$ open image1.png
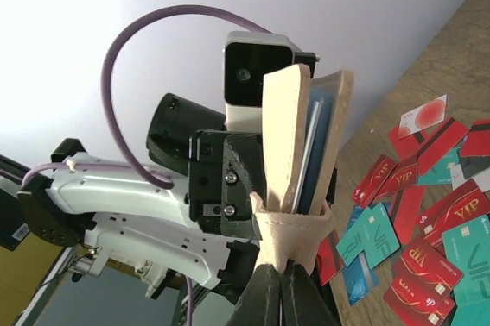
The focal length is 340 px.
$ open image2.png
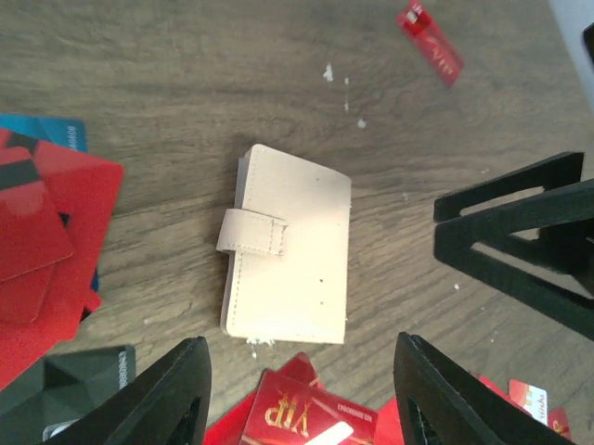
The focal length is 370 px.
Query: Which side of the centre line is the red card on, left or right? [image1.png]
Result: right
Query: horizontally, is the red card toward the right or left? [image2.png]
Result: left
